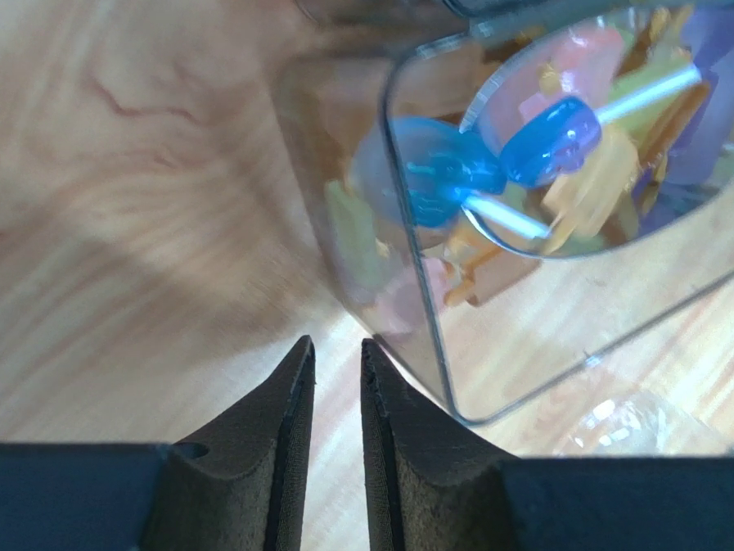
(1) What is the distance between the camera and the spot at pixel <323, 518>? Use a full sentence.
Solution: The z-distance from the camera to the spot at pixel <323, 518> is 19.2 centimeters.
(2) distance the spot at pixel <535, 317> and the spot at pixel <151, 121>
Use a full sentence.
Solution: The direct distance between the spot at pixel <535, 317> and the spot at pixel <151, 121> works out to 15.1 centimeters.
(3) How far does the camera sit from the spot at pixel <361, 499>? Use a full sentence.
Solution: Along the camera's viewing axis, the spot at pixel <361, 499> is 19.6 centimeters out.
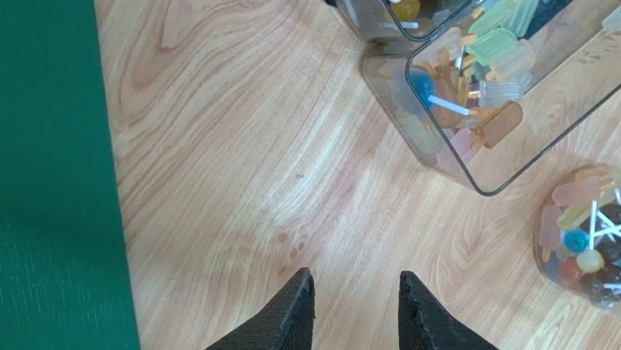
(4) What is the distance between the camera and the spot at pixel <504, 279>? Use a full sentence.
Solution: The z-distance from the camera to the spot at pixel <504, 279> is 33.7 centimeters.
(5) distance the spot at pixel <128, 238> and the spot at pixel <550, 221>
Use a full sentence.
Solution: The direct distance between the spot at pixel <128, 238> and the spot at pixel <550, 221> works out to 24.1 centimeters.
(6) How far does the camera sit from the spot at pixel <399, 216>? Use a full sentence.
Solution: Along the camera's viewing axis, the spot at pixel <399, 216> is 31.1 centimeters out.
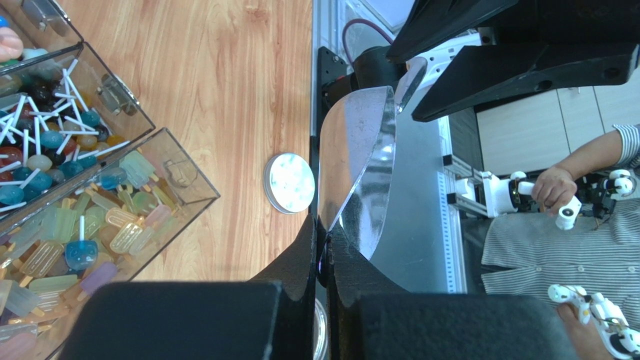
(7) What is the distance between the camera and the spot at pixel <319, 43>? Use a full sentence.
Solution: The z-distance from the camera to the spot at pixel <319, 43> is 58.3 centimeters.
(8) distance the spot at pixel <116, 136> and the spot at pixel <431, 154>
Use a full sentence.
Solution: The direct distance between the spot at pixel <116, 136> and the spot at pixel <431, 154> works out to 73.0 centimeters.
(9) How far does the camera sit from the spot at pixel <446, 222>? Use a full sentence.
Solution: Along the camera's viewing axis, the spot at pixel <446, 222> is 84.5 centimeters out.
